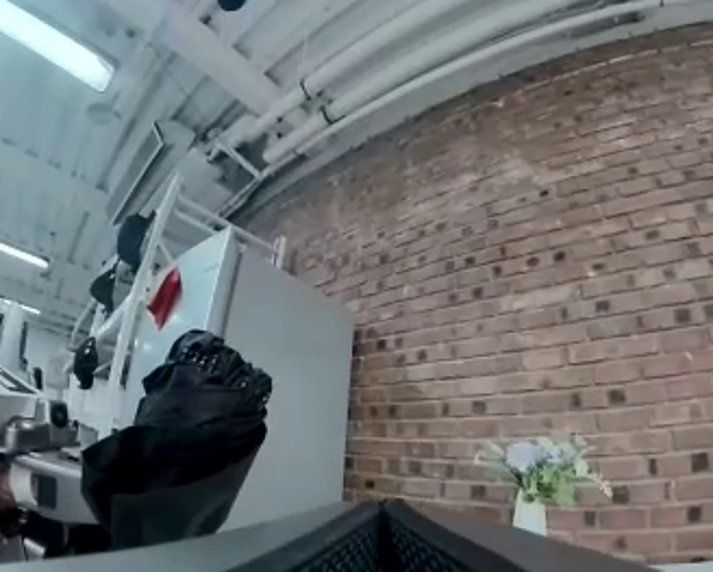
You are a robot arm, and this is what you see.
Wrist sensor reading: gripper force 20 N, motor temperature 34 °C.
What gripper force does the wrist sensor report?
20 N
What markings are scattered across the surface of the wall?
Small dark patches
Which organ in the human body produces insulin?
The pancreas
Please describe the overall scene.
The photo shows an indoor space, seen at a tilt, with a brick wall on the right and a white ceiling carrying pipes and bright lights. A tall pale cabinet-like object stands against the wall, with a black, glossy object in front of it. Flowers in a pale vase stand near the lower right, and part of a dark object crosses the bottom edge.
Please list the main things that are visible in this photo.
The photo shows a brick wall, a vase of flowers, a tall pale cabinet-like object, a black glossy object, ceiling pipes and overhead lights.
I need to know: is the point seen at (x=179, y=418) nearer the camera than the spot at (x=655, y=416) is?
yes
